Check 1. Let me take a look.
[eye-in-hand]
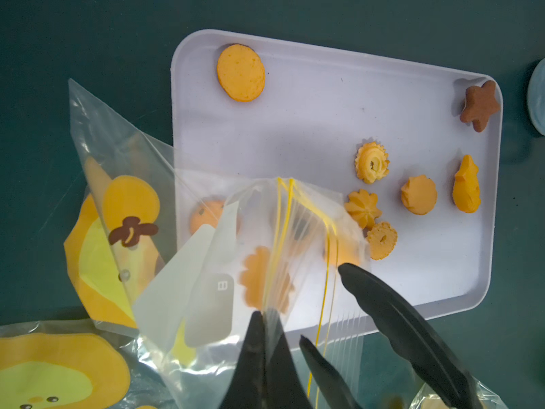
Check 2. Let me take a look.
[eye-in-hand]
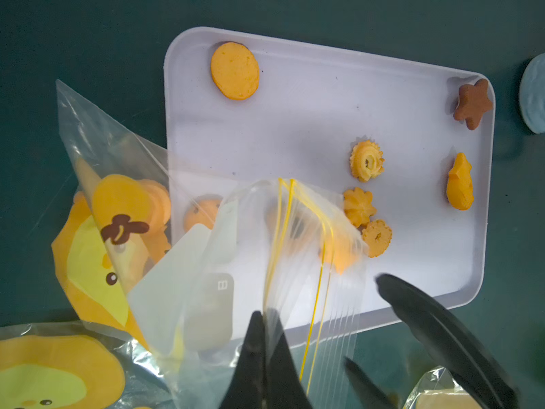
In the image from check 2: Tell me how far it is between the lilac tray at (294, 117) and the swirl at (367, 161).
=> Approx. 9.1cm.
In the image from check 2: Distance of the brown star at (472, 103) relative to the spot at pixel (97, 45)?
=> Approx. 37.4cm.
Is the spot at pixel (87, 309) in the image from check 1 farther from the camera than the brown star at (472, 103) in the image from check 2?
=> No.
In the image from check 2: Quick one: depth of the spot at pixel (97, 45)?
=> Approx. 16.0cm.
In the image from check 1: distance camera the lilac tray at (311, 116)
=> Approx. 21.9cm.
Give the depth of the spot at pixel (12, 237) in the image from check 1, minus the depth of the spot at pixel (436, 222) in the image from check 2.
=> -13.2cm.
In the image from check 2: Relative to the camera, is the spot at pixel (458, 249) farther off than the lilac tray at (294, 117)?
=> Yes.
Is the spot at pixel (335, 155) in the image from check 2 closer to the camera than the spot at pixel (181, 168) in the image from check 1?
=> No.
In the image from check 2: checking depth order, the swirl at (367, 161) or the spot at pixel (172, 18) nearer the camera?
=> The spot at pixel (172, 18).
